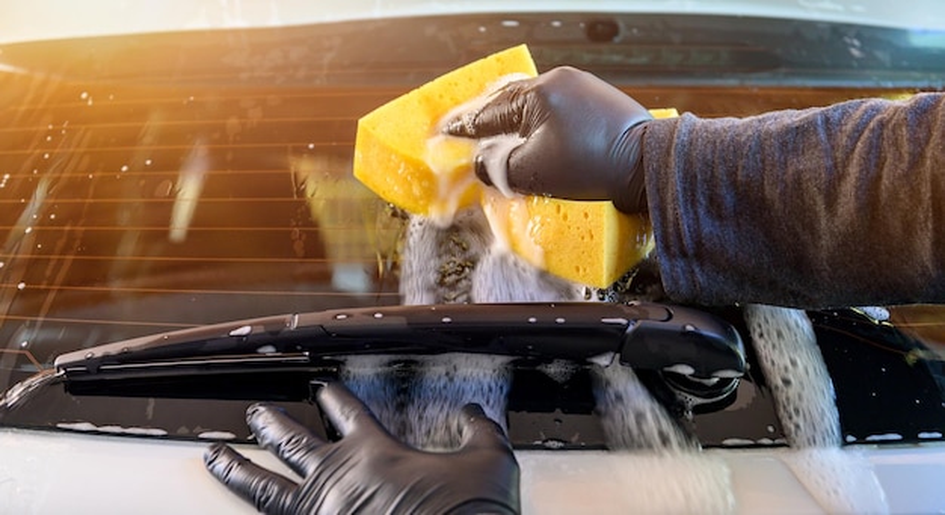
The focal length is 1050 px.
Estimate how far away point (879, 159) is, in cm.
56.8
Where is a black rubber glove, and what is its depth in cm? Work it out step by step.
Position in the image: (563, 138)
Endpoints: (447, 121), (640, 157)
Size in pixels = √((640 - 447)² + (157 - 121)²) = 196 px
Real size ≈ 12.2 cm
Distance = focal length × real size / size in pixels = 1050 × 12.2 / 196 = 65.4 cm
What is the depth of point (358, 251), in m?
0.66
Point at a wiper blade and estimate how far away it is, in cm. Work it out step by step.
Position in the image: (437, 333)
Endpoints: (56, 363), (732, 333)
Size in pixels = √((732 - 56)² + (363 - 333)²) = 677 px
Real size ≈ 38.2 cm
Distance = focal length × real size / size in pixels = 1050 × 38.2 / 677 = 59.2 cm
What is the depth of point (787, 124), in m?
0.60
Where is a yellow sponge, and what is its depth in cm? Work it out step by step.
Position in the image: (455, 185)
Endpoints: (373, 112), (636, 263)
Size in pixels = √((636 - 373)² + (263 - 112)²) = 303 px
Real size ≈ 20.3 cm
Distance = focal length × real size / size in pixels = 1050 × 20.3 / 303 = 70.3 cm
